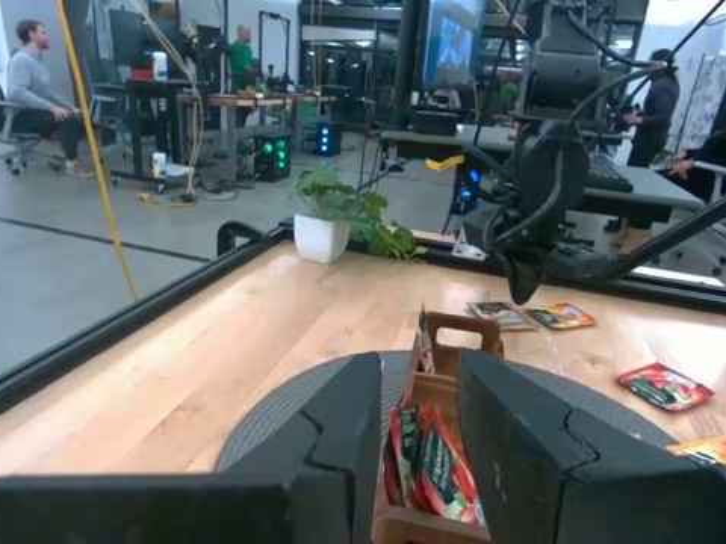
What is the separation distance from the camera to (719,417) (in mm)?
442

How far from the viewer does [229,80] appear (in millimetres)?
4186

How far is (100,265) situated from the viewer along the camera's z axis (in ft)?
9.120

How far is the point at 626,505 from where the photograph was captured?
0.045 meters

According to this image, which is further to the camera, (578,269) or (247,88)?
(247,88)

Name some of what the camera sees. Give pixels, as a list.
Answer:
- tray [443, 340]

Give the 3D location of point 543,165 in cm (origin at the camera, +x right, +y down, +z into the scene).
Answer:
(16.1, -9.5, 43.6)

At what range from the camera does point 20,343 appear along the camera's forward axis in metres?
1.958

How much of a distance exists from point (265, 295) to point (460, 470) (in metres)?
0.388

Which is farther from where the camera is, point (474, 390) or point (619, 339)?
point (619, 339)

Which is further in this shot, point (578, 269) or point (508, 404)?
point (578, 269)

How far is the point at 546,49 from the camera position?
0.478m

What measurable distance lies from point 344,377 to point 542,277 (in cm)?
51.1

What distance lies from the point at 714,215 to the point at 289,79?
4225 mm

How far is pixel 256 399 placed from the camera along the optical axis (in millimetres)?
416

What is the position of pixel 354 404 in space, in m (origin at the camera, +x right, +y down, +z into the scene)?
(-0.001, 0.021, 0.076)

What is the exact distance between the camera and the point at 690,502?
3.7 centimetres

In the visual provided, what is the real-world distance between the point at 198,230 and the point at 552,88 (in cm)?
325.9
